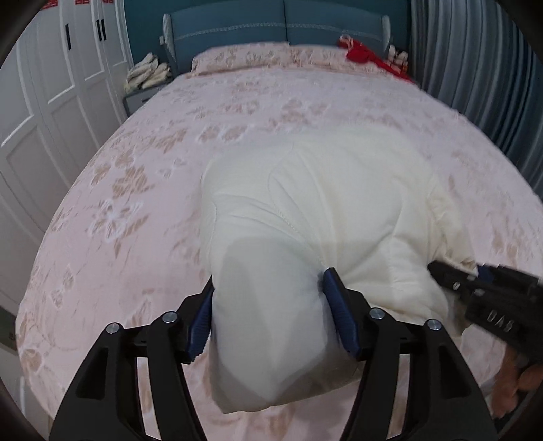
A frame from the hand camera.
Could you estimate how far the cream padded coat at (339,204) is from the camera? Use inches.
Approximately 5.5 inches.
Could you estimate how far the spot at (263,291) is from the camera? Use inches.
Approximately 3.8 inches.
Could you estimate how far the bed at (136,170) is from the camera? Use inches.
Approximately 14.8 inches.
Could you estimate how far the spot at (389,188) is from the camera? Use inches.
Approximately 6.0 inches.
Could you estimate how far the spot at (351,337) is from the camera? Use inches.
Approximately 2.7 inches.
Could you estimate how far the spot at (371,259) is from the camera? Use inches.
Approximately 5.2 inches.
